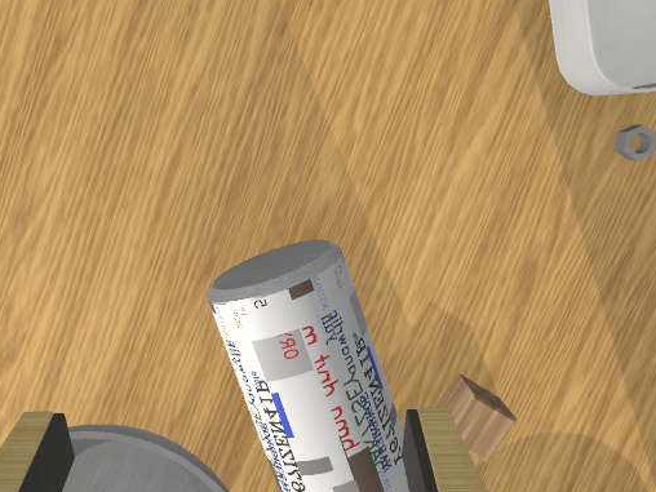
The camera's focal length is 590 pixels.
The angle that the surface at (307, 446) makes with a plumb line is 75°.
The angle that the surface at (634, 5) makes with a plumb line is 90°.
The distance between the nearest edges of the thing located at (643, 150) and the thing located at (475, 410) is 14 cm.
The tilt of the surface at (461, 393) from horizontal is 90°.
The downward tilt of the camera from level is 77°.
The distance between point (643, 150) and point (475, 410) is 16 cm.
